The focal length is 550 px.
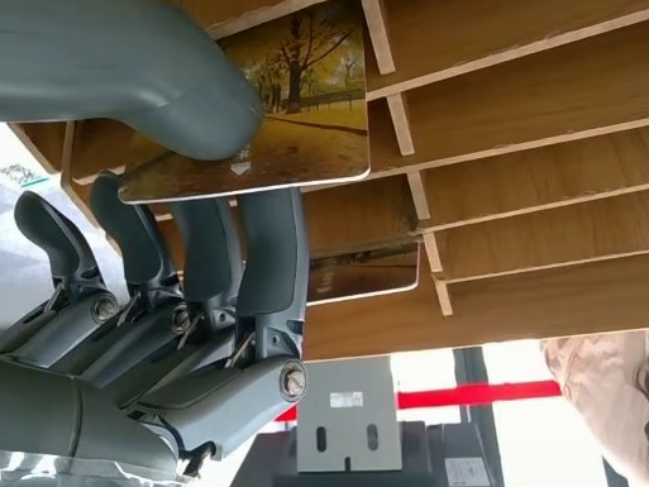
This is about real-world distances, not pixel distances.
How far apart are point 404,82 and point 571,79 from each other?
0.045m

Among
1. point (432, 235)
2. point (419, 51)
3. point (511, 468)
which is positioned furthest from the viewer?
point (511, 468)

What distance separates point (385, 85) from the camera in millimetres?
133

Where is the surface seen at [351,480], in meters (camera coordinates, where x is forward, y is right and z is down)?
(1.028, 0.048, 0.448)

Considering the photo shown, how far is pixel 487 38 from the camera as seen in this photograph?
13.0 centimetres

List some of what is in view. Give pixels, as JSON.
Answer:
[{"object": "room key card", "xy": [282, 113]}]

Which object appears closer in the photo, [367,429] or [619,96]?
[619,96]

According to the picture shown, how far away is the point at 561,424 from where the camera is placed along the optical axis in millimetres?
3144

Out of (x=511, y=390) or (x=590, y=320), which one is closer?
(x=590, y=320)

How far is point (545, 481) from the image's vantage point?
3073 mm

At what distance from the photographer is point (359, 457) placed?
41.16 inches

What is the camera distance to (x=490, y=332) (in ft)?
0.666

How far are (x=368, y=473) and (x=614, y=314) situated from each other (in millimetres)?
929

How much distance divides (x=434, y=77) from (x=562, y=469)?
342.8 centimetres

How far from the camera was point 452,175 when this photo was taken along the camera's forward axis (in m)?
0.169

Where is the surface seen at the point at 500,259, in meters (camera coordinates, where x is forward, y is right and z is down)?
(0.184, 0.055, 0.006)

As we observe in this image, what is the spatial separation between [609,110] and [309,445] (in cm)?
103.3

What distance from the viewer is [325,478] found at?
3.399ft
